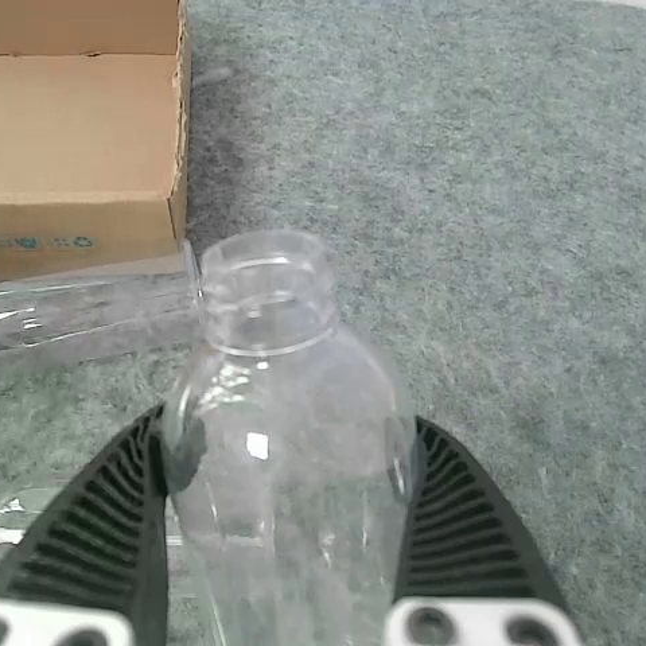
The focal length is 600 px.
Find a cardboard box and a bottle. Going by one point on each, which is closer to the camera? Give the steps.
Cardboard box: pixel (19, 124), depth ≈ 32.9 cm
Bottle: pixel (100, 312), depth ≈ 26.9 cm
Compare the depths: 26.9 < 32.9
Closer to the camera: bottle
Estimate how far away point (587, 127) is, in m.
0.327
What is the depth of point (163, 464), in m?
0.120
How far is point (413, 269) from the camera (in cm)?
28.6
